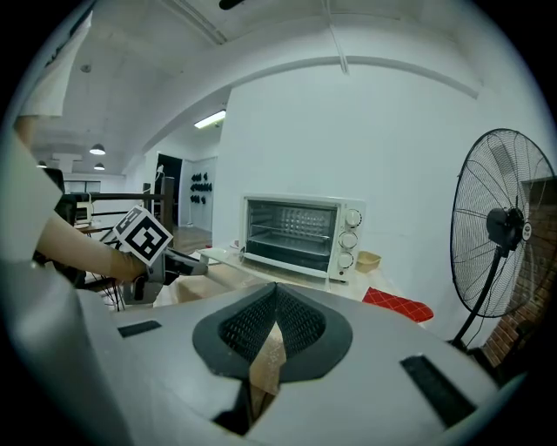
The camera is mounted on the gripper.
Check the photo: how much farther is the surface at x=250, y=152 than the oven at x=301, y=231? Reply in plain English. With the oven at x=301, y=231 set to zero depth, the surface at x=250, y=152 sits at 22.2 centimetres.
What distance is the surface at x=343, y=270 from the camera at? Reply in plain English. Along the camera's viewing axis, the surface at x=343, y=270 is 36.4 centimetres out.
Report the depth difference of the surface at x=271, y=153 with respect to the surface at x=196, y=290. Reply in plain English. Taking the surface at x=196, y=290 as the reference, the surface at x=271, y=153 is farther away by 52.2 centimetres.
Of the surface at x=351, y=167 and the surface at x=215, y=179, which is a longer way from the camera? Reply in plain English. Seen from the camera, of the surface at x=351, y=167 and the surface at x=215, y=179 the further one is the surface at x=215, y=179.
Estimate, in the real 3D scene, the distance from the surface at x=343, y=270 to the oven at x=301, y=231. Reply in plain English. distance from the surface at x=343, y=270 to the oven at x=301, y=231 is roughly 31.7 centimetres
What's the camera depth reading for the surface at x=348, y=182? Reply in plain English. From the viewpoint of this photo, the surface at x=348, y=182 is 65.1 centimetres away.
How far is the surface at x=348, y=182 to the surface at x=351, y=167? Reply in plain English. The straight-line distance between the surface at x=348, y=182 and the surface at x=351, y=167 is 8.5 centimetres.
